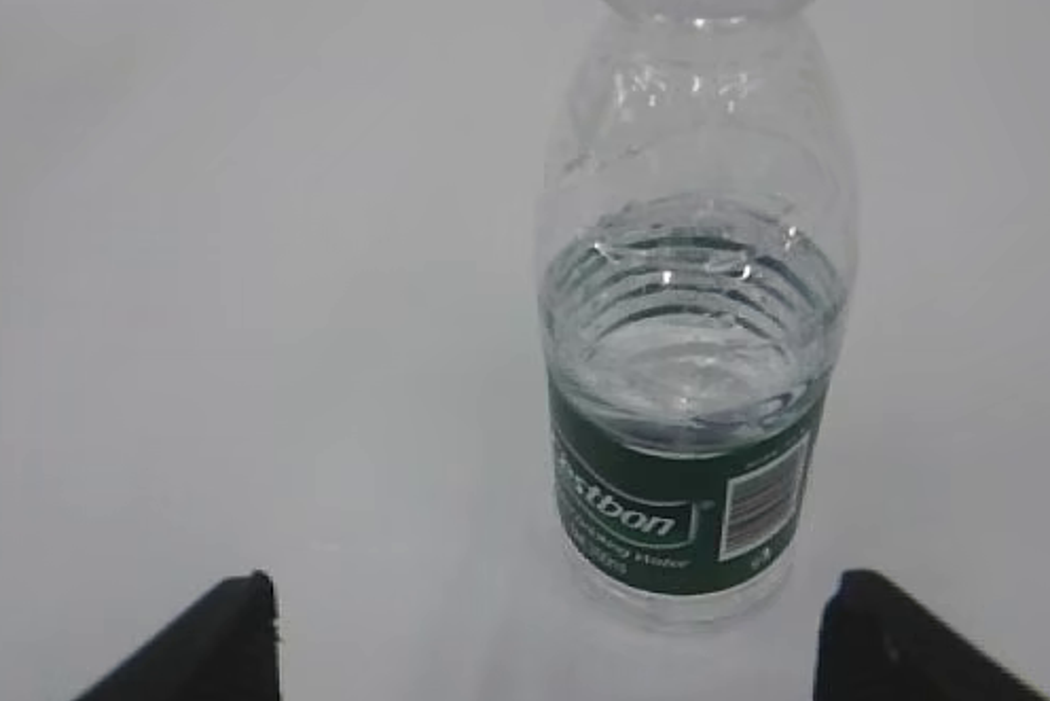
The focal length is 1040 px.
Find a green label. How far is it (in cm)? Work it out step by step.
Position in the image: (678, 526)
Edges: (557, 486), (800, 501)
Apparent size = sqrt((800 - 557)^2 + (501 - 486)^2) = 243 px
True size ≈ 5.2 cm
Distance from the camera = focal length * true size / apparent size = 1040 * 5.2 / 243 = 22.3 cm
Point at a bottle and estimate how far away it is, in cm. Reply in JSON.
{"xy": [697, 248], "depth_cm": 17.4}
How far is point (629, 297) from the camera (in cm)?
18.0
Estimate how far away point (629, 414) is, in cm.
18.9
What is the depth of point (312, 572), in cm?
27.0
